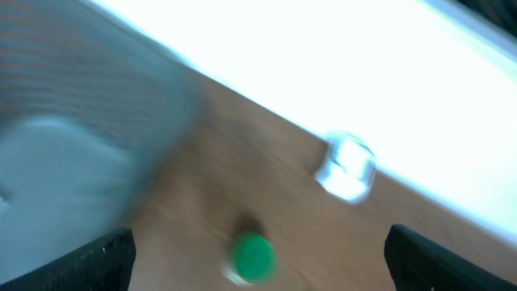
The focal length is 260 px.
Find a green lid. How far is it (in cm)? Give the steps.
Position in the image: (254, 259)
Edge pixels: (236, 241), (271, 276)
Size in the image = √((271 - 236)² + (276 - 241)²) = 49 px
Real size ≈ 7.6 cm
Depth = focal length × real size / size in the image = 260 × 7.6 / 49 = 40.3 cm
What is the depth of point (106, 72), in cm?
56.1
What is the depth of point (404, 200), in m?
0.68
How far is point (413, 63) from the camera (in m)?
0.47
